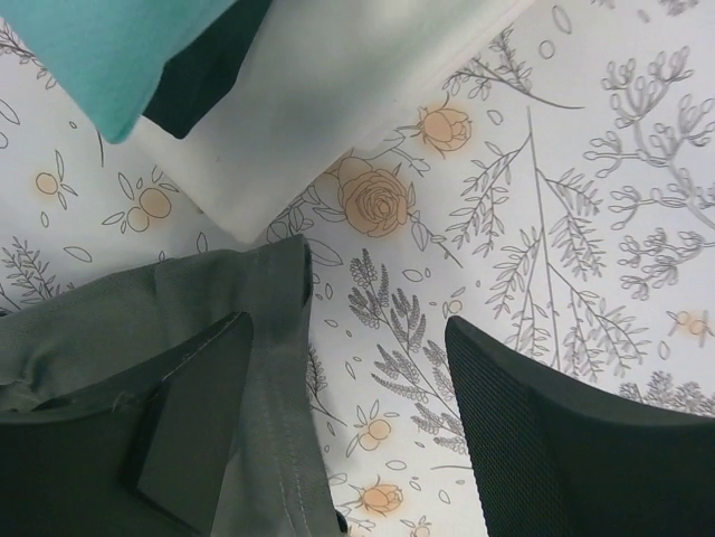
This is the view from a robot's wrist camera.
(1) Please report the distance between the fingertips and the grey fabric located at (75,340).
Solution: That's about 12 cm.
